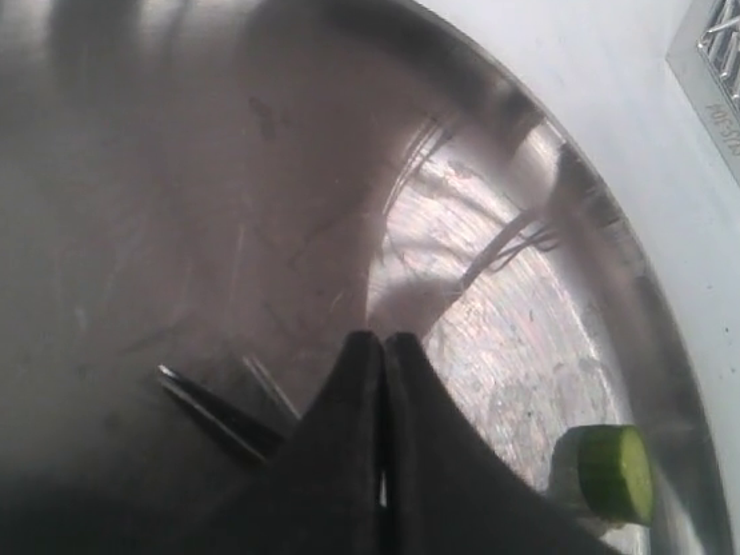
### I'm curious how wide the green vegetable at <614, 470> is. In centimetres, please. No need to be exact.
2 centimetres

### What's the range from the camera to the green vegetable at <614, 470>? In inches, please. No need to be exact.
7 inches

